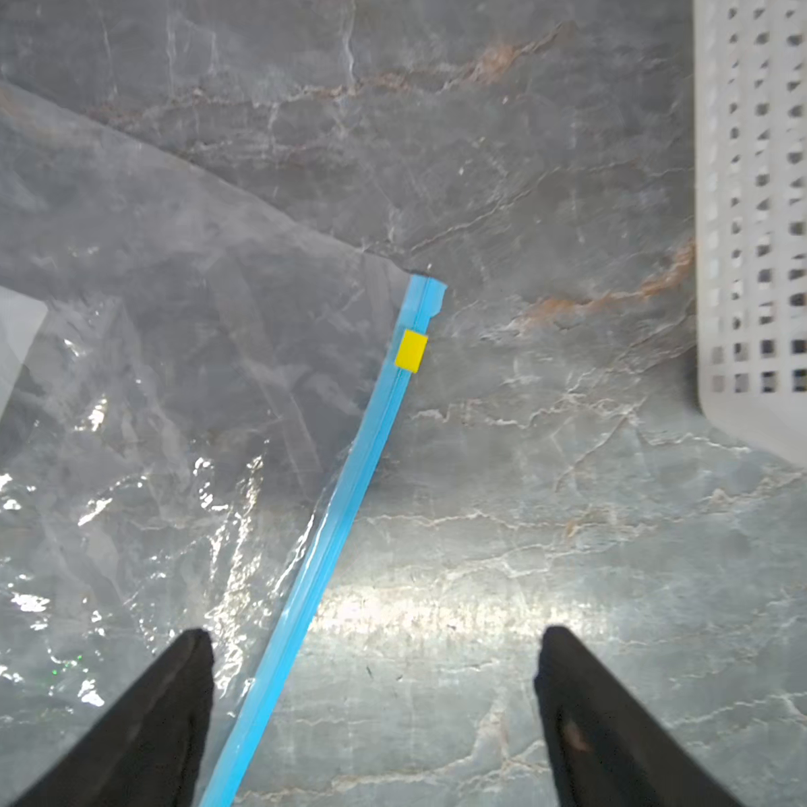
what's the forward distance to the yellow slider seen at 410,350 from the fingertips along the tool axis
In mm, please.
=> Approximately 110 mm.
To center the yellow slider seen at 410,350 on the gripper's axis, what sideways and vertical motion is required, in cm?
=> Go 1.8 cm to the right and 2.0 cm up.
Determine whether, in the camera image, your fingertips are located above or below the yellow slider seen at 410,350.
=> In the camera image, the fingertips are below the yellow slider seen at 410,350.
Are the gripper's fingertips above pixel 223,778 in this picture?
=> Yes.
